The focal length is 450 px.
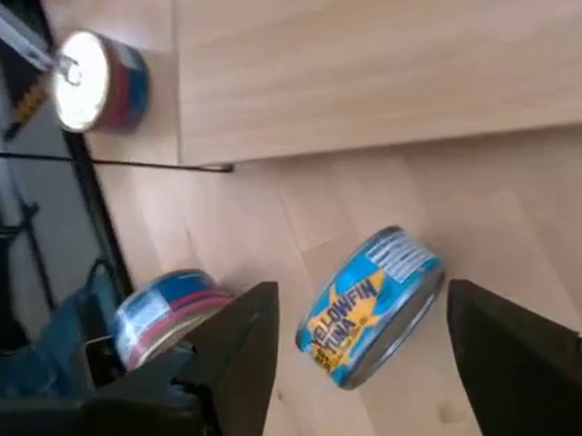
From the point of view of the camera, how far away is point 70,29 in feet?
1.548

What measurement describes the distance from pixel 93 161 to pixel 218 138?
0.218 meters

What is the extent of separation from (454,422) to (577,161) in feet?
0.527

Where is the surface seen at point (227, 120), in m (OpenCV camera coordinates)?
(-0.040, -0.062, 0.290)

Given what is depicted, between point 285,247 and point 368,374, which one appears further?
point 285,247

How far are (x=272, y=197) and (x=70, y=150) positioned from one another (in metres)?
0.262

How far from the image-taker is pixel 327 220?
302mm

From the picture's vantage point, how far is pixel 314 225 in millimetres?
308

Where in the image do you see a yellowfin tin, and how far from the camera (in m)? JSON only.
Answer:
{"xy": [367, 304], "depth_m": 0.198}

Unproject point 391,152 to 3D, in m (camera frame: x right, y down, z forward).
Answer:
(0.062, -0.040, 0.274)

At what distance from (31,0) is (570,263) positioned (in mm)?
571

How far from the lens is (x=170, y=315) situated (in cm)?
29.2

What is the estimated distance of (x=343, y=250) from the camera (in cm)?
29.6

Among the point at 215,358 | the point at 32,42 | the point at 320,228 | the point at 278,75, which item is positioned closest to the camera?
the point at 215,358

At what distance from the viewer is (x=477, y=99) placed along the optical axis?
0.201 metres

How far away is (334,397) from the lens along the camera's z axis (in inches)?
11.93

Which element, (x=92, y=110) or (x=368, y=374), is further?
(x=92, y=110)

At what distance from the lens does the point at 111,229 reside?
442mm
